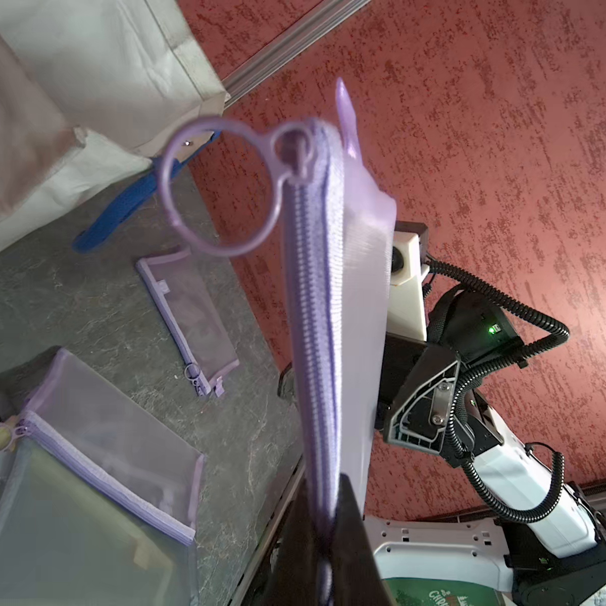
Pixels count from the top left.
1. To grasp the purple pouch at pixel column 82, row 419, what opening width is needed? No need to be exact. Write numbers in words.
ten centimetres
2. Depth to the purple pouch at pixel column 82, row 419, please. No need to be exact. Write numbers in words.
thirty-five centimetres
